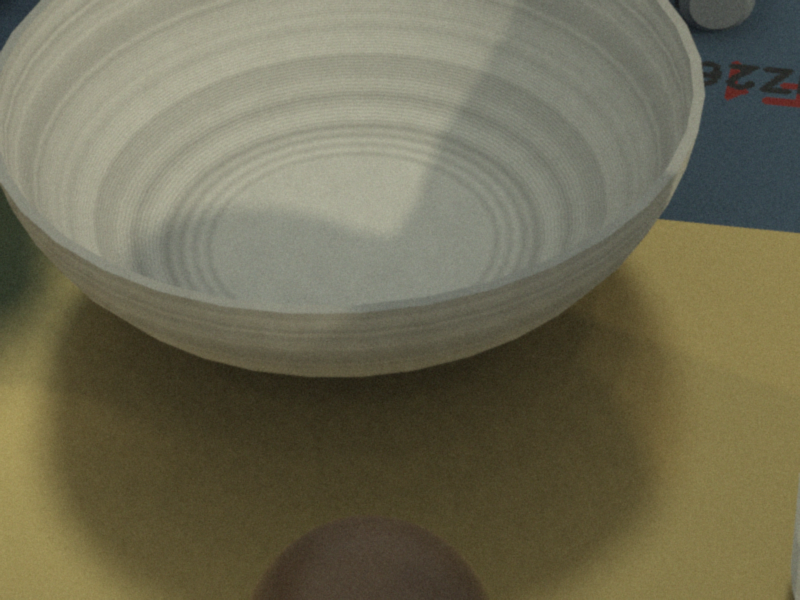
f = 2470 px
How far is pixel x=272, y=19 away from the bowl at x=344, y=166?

5.2 centimeters

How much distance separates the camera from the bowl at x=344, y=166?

71.9 centimeters

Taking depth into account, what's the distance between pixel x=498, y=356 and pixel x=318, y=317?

8.7 centimeters

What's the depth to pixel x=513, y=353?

66.0 centimeters

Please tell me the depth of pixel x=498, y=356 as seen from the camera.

65.9 centimeters

